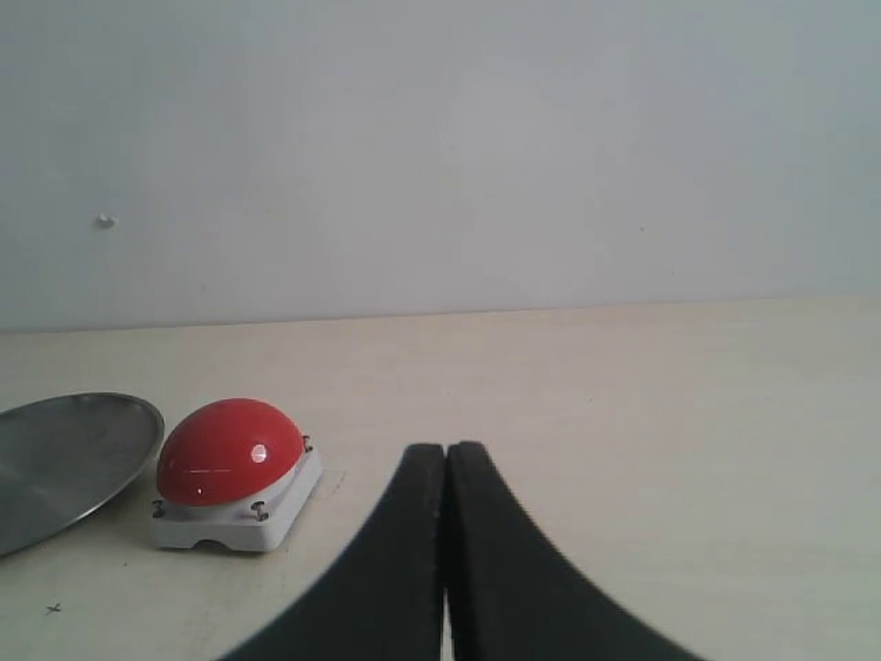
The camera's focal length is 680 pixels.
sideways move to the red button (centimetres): left by 12.5
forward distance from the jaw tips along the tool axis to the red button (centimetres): 25.7
